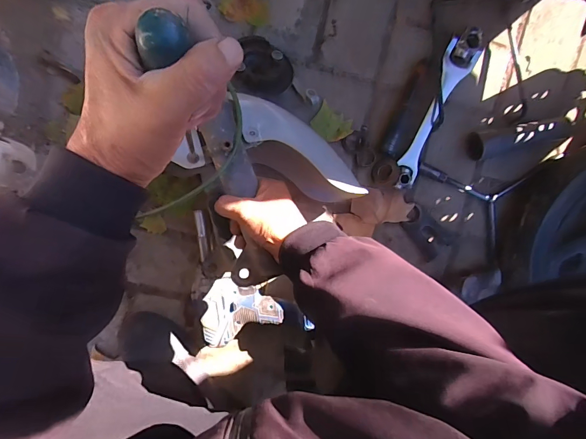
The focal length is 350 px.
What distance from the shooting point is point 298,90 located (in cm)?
52.7

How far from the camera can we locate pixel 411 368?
0.785 ft

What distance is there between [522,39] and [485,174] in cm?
21.1

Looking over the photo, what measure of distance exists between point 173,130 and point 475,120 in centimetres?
51.4

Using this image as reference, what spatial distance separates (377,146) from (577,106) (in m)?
0.33

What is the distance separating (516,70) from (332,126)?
296mm

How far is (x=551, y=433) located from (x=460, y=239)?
41.3cm

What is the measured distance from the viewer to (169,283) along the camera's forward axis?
57.4 centimetres

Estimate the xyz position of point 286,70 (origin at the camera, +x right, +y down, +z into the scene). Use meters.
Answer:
(-0.009, -0.210, 0.492)

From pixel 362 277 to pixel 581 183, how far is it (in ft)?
1.42

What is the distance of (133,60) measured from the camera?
17.3cm

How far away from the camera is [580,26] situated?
52.6 cm

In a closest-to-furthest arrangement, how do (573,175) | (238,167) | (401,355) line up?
(401,355) → (238,167) → (573,175)

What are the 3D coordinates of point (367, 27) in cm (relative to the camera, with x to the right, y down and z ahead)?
(11.1, -28.8, 51.8)

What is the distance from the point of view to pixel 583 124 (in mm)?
536

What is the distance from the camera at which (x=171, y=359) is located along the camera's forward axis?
1.756ft

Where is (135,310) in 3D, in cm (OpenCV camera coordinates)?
(-25.3, 14.7, 56.9)

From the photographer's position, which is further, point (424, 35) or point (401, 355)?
point (424, 35)

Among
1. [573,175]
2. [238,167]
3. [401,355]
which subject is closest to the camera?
[401,355]

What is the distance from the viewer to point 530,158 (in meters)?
0.56

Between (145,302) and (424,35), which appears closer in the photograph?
(424,35)

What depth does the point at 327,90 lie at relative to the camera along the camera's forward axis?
1.728 feet
